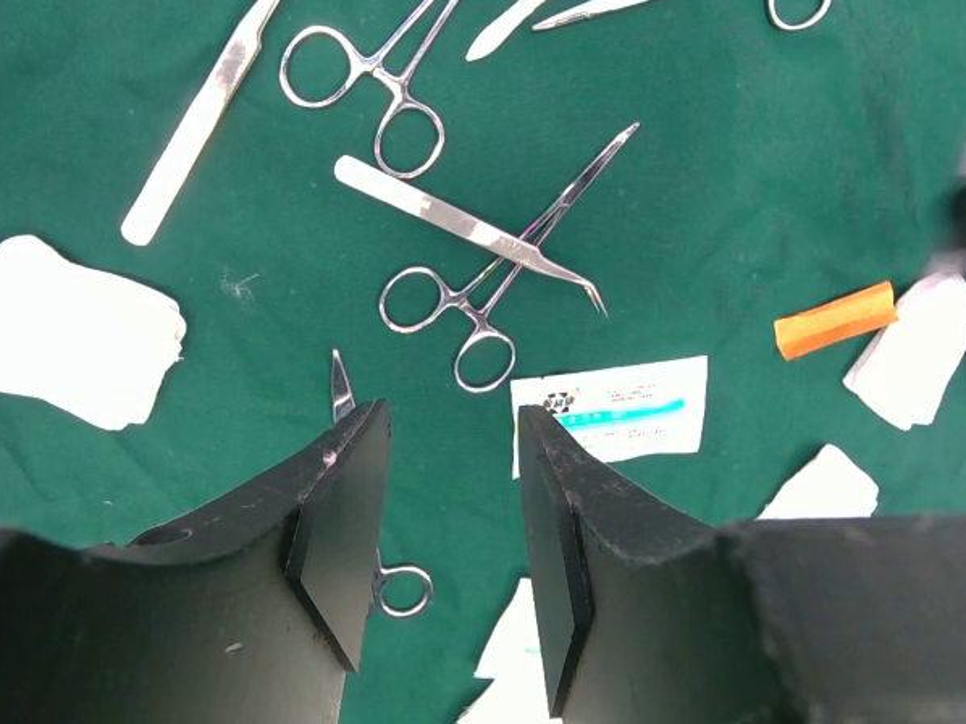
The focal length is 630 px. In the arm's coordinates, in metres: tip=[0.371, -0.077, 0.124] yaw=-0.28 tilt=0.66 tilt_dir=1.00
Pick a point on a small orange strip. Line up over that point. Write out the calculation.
Small orange strip: at (868, 311)
Where the gripper would land: (400, 317)
Offset right in the image ≈ 0.222 m
Offset up in the image ≈ -0.007 m
Image right, in the arm's axes = (cos(yaw), sin(yaw)) = (cos(-0.28), sin(-0.28)) = (0.961, -0.276)
Image up, in the arm's axes = (-sin(yaw), cos(yaw)) = (0.276, 0.961)
Move = offset right × image right + offset up × image up = 0.222 × (0.961, -0.276) + (-0.007) × (0.276, 0.961) = (0.211, -0.068) m
New position = tip + move = (0.371, -0.077) + (0.211, -0.068) = (0.582, -0.145) m
Distance to move = √(0.211² + (-0.068)²) = 0.222 m
Already lined up (within 0.02 m)? 0.222 ≥ 0.02, so no
